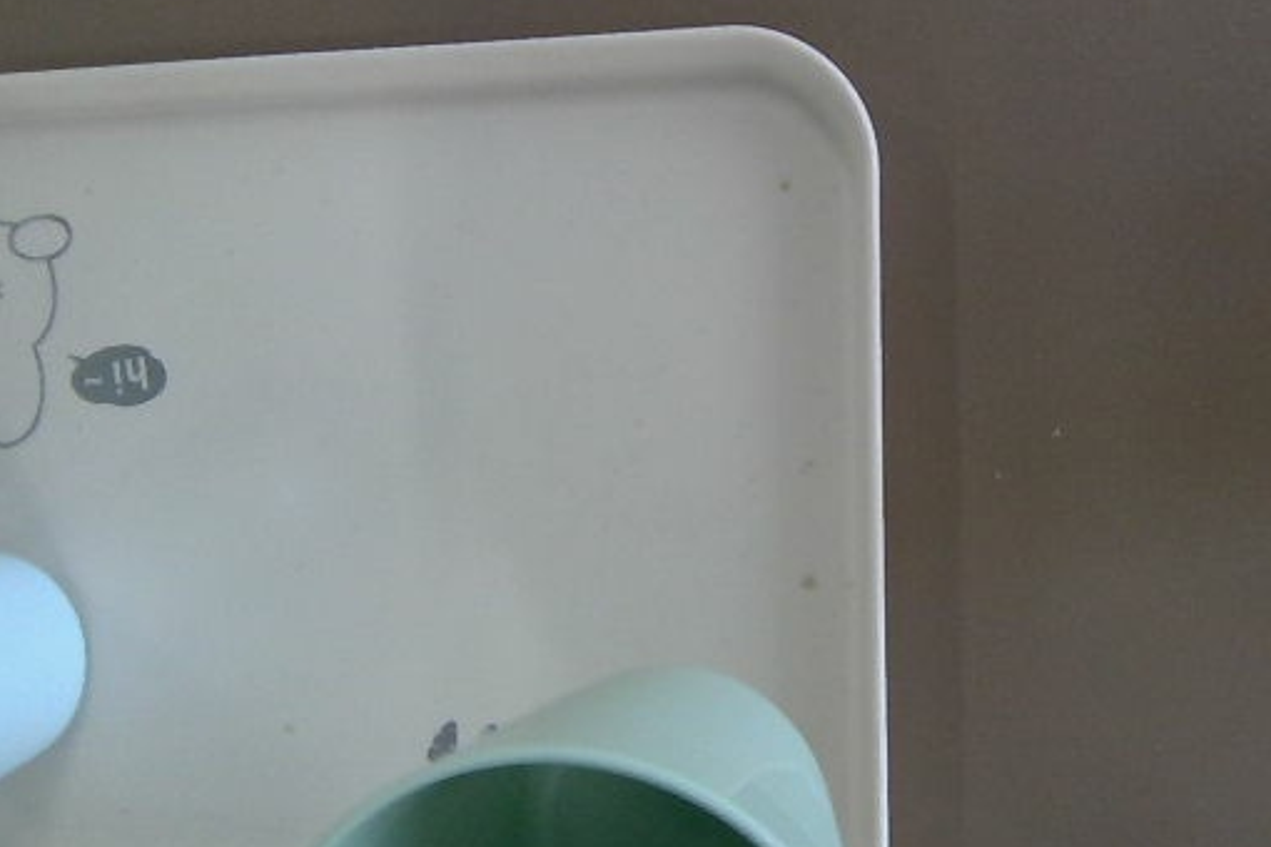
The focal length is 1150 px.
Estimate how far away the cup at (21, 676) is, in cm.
29.0
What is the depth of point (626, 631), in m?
0.282
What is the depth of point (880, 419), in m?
0.270
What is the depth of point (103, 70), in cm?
30.3
